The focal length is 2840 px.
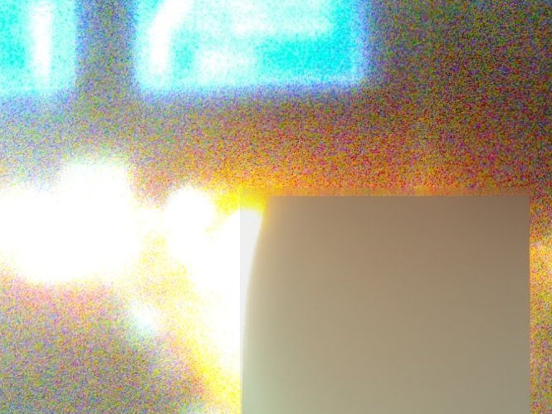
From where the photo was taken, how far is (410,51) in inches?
3057

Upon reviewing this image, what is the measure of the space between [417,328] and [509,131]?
1866 inches

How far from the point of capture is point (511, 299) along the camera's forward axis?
101 ft

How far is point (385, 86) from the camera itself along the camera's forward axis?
77706mm

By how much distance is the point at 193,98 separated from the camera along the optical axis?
77419mm

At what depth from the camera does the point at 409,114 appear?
7771cm

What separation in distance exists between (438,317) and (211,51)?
155 ft

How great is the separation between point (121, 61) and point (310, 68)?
16.9ft

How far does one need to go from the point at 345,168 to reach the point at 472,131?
361 centimetres

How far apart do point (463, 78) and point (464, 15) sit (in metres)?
1.71

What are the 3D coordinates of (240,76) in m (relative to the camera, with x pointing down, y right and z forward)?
(-3.52, -0.97, 77.49)

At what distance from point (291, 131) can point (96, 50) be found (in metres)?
5.74

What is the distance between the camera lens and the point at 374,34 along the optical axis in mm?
77696

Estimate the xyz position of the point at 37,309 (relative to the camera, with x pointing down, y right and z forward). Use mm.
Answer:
(2782, -6491, 77279)

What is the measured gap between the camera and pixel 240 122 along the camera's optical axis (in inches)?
3054

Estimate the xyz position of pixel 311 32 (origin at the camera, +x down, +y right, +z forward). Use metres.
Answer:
(-4.72, 0.96, 77.61)

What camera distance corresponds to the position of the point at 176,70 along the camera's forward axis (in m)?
77.4

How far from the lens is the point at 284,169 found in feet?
255
